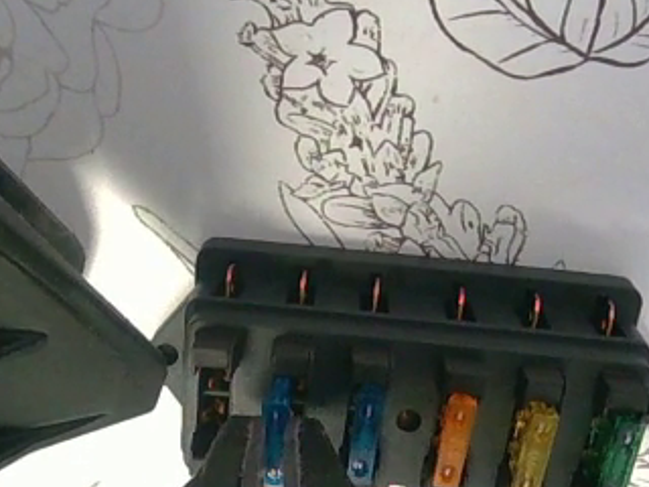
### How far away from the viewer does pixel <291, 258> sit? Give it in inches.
6.6

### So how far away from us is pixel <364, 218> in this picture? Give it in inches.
6.9

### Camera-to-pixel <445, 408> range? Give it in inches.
5.9

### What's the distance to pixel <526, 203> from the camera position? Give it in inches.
6.8

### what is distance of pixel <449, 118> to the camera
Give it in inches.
6.6

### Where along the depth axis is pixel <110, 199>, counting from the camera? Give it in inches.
6.9

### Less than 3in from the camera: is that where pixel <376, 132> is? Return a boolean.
false

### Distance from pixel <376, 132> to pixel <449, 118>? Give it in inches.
0.6

